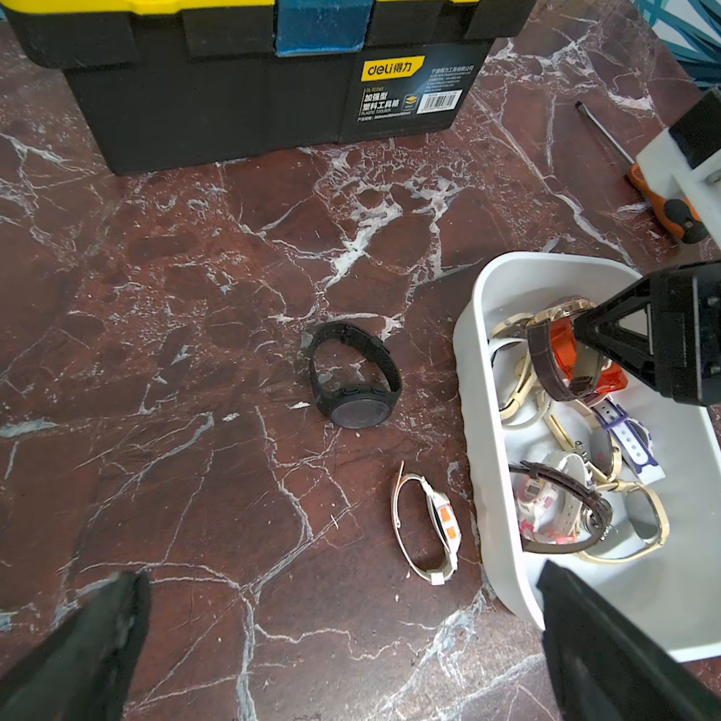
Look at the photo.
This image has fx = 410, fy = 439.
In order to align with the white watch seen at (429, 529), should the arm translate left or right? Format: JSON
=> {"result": "right"}
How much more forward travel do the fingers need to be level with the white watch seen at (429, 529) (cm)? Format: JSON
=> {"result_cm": 14.2}
